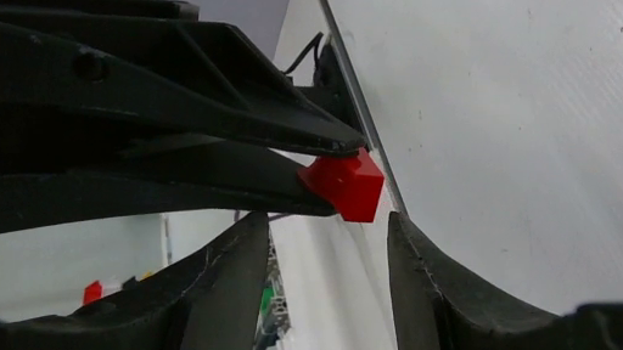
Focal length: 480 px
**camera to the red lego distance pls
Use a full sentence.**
The range from the camera to the red lego is 0.14 m.

